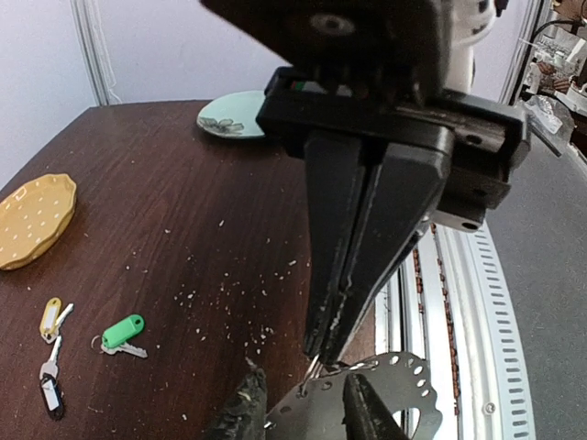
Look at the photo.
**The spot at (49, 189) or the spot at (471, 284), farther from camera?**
The spot at (49, 189) lies farther out.

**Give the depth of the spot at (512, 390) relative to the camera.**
Looks like 219 millimetres.

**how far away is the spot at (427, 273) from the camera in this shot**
About 318 millimetres.

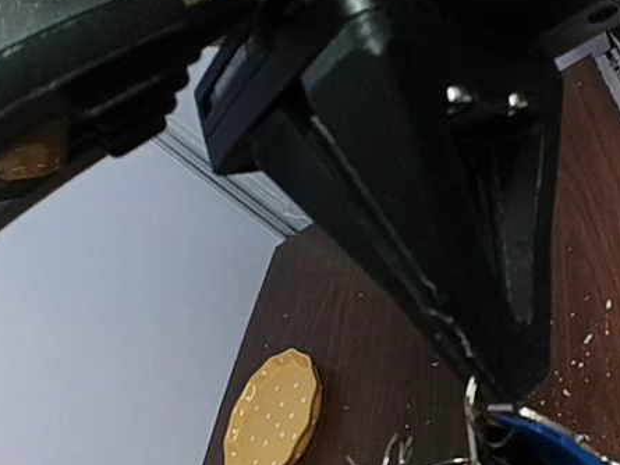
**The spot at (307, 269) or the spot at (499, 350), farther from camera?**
The spot at (307, 269) lies farther out.

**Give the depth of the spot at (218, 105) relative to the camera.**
Looks like 110 millimetres.

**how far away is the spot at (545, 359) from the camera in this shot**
About 91 millimetres.

